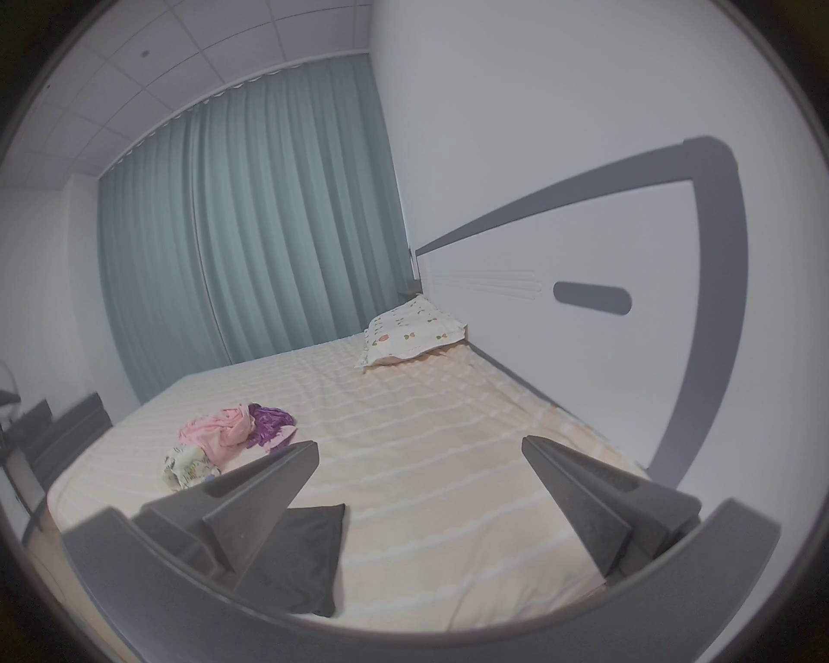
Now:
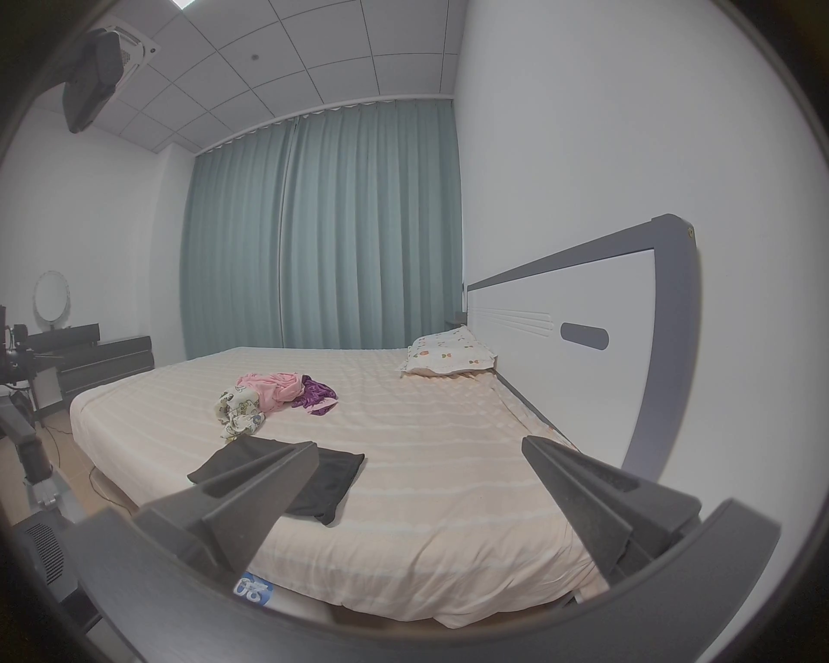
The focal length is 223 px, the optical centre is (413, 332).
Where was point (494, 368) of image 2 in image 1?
[466, 339]
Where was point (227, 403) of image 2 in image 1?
[172, 471]
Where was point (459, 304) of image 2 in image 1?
[409, 271]
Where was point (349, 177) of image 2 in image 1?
[262, 156]
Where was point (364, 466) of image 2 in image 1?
[349, 521]
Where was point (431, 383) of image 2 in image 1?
[400, 373]
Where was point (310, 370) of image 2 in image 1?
[261, 388]
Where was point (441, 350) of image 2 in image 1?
[401, 330]
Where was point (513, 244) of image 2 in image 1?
[465, 193]
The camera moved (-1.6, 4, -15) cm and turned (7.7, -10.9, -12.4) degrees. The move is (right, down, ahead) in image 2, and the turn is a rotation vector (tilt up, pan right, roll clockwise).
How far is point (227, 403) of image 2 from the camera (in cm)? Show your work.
In image 1: (172, 471)
Lens distortion: too large to triangulate
Estimated depth ≈ 51.1 cm
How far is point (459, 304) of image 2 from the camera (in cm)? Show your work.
In image 1: (409, 271)
Lens distortion: small
With the camera's turn undone = (409, 271) rotated by (-7.7, 10.9, 12.4) degrees = (461, 306)
Parallax in x = 461 - 459 = 2 px, too small to triangulate
Estimated depth ≈ 196.4 cm
